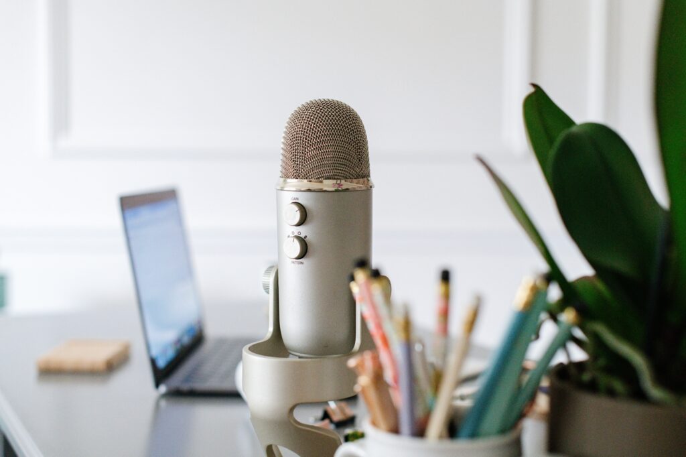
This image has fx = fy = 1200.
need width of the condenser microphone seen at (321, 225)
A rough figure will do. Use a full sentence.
The breadth of the condenser microphone seen at (321, 225) is about 7 centimeters.
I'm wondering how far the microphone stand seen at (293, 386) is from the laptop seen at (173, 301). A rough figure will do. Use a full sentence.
Going straight from the laptop seen at (173, 301) to the microphone stand seen at (293, 386) covers 51 centimeters.
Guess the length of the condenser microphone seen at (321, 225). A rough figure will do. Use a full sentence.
Based on the photo, the length of the condenser microphone seen at (321, 225) is estimated at 19 centimeters.
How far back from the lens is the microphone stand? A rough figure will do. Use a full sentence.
The microphone stand is at a depth of 87 centimeters.
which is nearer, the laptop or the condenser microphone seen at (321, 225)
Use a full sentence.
In this photo, of the laptop and the condenser microphone seen at (321, 225), the one closer to the camera is the condenser microphone.
